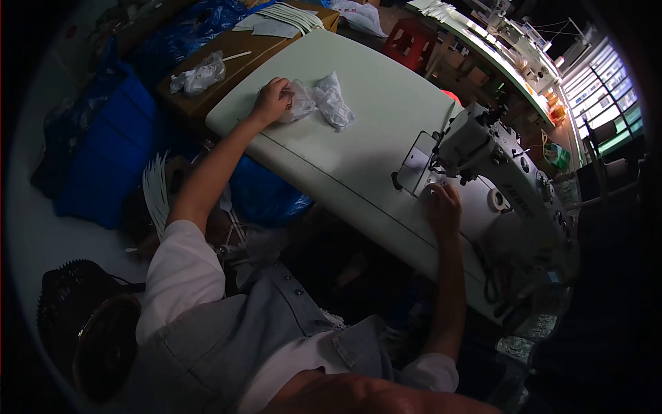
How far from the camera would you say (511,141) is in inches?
9.87

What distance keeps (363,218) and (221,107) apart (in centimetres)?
45.2

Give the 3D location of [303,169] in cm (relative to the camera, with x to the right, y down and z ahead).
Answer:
(-5.7, -8.1, 44.4)

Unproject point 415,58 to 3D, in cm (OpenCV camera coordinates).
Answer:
(61.5, -108.1, 116.0)

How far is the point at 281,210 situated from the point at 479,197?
873 mm

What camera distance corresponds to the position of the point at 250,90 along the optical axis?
469 mm

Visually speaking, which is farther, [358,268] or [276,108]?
[358,268]

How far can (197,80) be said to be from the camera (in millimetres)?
594

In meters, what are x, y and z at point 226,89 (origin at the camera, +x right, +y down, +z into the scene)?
(-0.392, -0.449, 0.638)

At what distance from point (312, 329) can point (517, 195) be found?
406 millimetres

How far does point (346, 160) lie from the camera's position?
45.3cm

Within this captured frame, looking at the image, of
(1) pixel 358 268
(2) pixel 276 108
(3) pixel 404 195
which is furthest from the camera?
(1) pixel 358 268

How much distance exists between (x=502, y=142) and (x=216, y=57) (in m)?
0.910

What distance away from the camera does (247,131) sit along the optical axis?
1.155 feet

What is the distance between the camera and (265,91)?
36.8 cm

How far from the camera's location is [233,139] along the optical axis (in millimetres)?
336

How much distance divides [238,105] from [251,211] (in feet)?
2.254

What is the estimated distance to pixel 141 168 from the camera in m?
0.723

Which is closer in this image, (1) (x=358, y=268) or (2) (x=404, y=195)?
(2) (x=404, y=195)

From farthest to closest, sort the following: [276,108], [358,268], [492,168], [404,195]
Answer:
[358,268], [404,195], [276,108], [492,168]

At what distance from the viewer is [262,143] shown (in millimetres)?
451

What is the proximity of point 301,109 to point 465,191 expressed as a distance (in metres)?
0.442
